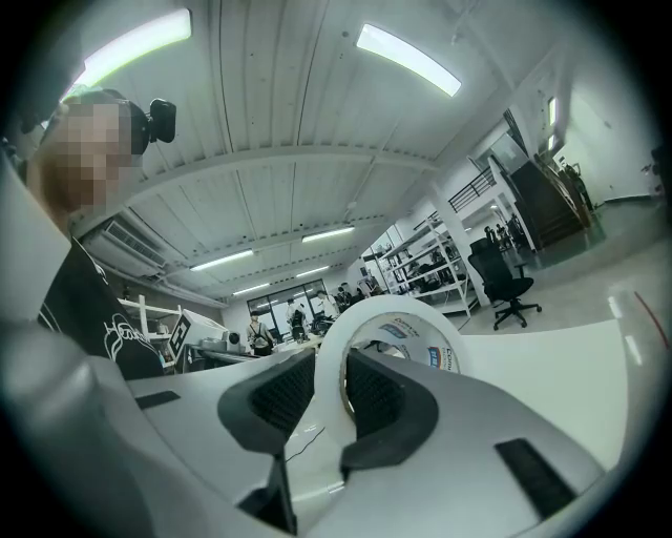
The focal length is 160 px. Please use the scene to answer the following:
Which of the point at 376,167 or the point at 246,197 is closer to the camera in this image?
the point at 246,197

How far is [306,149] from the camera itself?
1.448 metres

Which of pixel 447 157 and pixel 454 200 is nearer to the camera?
pixel 447 157

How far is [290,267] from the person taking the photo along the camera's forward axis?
185.12 inches

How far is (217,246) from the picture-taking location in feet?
8.111

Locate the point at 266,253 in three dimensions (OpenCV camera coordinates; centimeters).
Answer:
(-155.5, -37.4, 346.5)

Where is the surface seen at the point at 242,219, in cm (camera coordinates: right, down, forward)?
(-140.1, -77.9, 216.1)

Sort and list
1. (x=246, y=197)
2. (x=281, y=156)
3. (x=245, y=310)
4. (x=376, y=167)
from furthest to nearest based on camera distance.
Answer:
(x=245, y=310)
(x=376, y=167)
(x=246, y=197)
(x=281, y=156)

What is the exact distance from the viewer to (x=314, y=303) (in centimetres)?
509.9

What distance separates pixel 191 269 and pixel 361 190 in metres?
3.216

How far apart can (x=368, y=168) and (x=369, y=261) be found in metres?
3.519

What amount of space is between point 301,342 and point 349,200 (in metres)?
2.507

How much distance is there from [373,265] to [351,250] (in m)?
0.958

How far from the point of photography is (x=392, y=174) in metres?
2.450

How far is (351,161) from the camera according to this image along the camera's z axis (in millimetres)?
1711

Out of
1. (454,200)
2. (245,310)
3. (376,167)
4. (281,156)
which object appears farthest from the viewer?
(454,200)

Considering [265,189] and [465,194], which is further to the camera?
[465,194]

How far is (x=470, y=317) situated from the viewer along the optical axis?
2.003 meters

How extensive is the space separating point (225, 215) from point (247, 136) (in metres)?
1.212

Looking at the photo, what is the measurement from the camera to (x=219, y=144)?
1052 mm

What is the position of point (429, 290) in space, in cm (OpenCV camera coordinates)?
(195.8, 41.8, 292.2)

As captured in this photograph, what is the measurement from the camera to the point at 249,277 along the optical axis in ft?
14.095

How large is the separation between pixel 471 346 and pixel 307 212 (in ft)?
9.145
